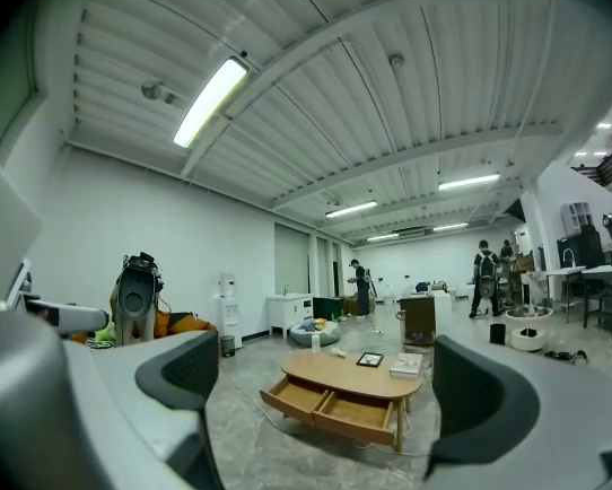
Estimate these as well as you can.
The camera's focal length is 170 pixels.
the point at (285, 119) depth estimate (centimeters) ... 176.1
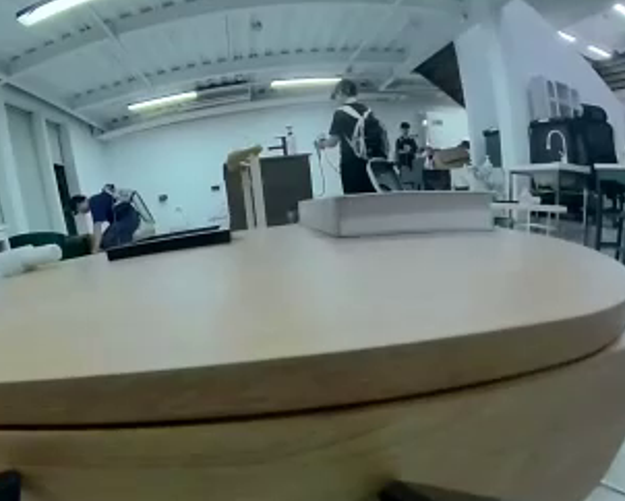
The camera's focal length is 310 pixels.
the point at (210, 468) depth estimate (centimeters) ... 6.4
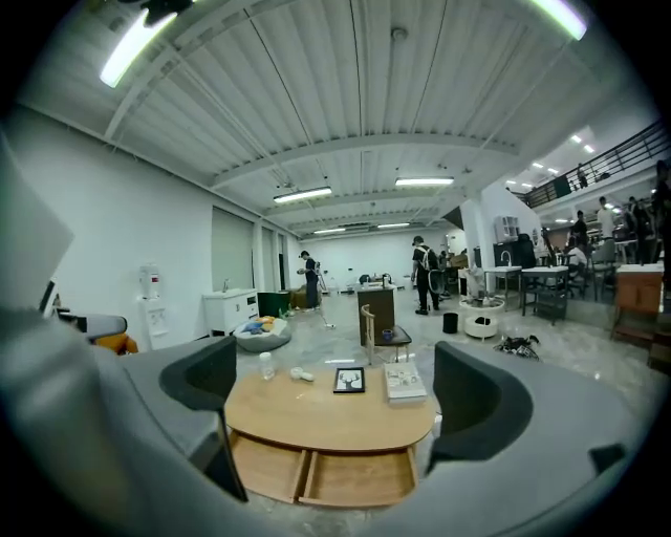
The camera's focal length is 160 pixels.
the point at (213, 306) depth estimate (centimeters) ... 220.1
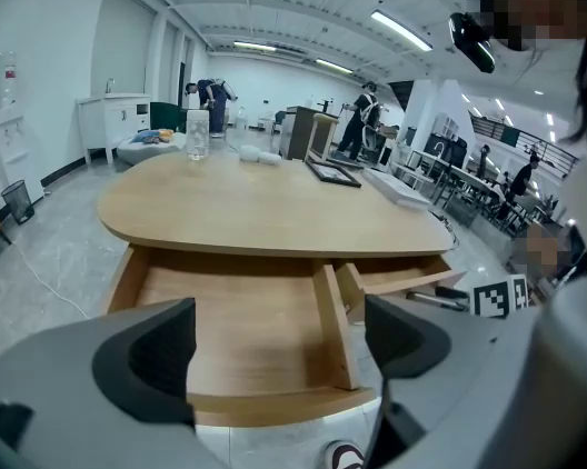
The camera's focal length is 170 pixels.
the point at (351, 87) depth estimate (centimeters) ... 419.5
